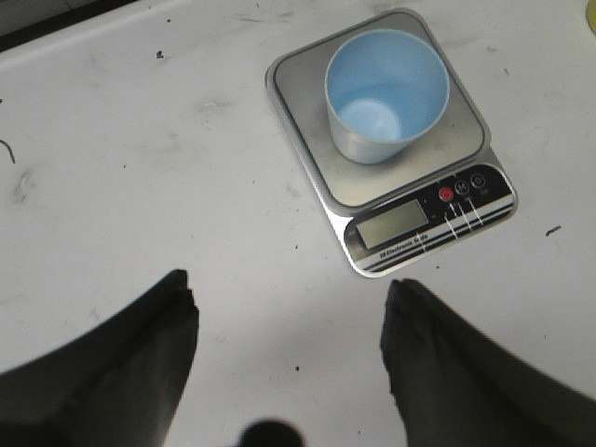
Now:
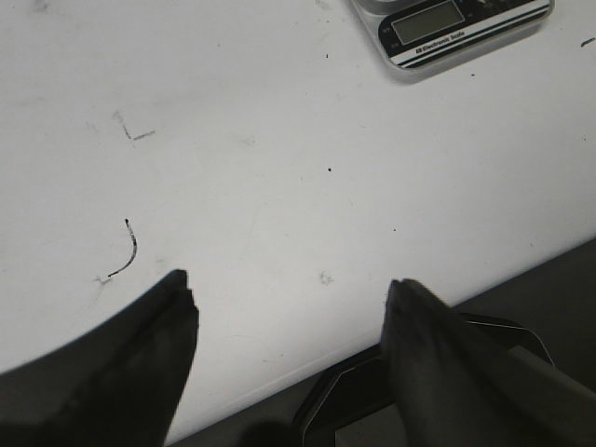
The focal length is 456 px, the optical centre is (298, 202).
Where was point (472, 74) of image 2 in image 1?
[437, 267]
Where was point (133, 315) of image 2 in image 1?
on the gripper
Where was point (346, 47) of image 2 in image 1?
[315, 238]
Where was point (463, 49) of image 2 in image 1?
[426, 253]
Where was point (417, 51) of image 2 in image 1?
[381, 255]
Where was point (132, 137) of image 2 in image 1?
hidden
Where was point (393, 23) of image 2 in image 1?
[359, 226]
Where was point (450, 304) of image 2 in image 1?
out of view
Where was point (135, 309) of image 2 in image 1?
on the gripper
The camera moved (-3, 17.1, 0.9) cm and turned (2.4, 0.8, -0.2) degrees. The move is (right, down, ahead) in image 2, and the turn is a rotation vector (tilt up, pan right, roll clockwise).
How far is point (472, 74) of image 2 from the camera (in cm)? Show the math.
Same point in image 1: (437, 267)
Lens distortion: small
With the camera's turn undone = (437, 267) rotated by (-2.4, -0.8, 0.2) degrees = (431, 287)
Shift in y = 287 − 74 = 213 px
Pixels from centre = 287 − 202 = 85 px
Depth = (focal length × move down − pixels from centre × move ahead) / shift = (456 × 17.1 − 85 × 0.9) / 213 = (7797.6 − 76.5) / 213 = 7721.1 / 213 = 36.2 cm
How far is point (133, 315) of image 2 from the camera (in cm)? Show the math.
Same point in image 1: it moves with the camera, so can't triangulate
Estimated depth ≈ 9.2 cm
